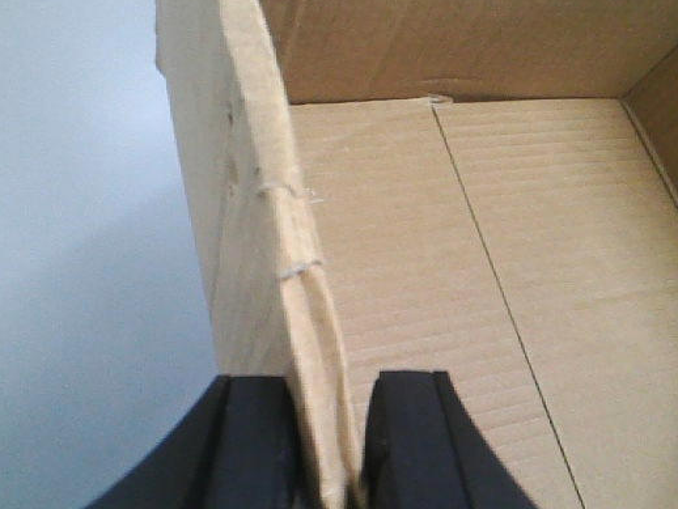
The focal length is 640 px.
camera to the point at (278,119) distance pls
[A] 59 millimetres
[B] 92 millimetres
B
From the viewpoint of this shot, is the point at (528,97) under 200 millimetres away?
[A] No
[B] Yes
A
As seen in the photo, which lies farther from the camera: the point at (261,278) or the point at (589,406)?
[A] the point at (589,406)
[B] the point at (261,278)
A
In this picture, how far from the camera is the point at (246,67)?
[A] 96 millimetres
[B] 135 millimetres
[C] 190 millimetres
A
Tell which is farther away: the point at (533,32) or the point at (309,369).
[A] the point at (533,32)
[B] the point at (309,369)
A
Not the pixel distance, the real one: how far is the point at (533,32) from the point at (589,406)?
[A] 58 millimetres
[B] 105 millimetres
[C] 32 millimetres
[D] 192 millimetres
D
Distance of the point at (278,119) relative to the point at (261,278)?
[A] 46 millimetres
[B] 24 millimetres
B
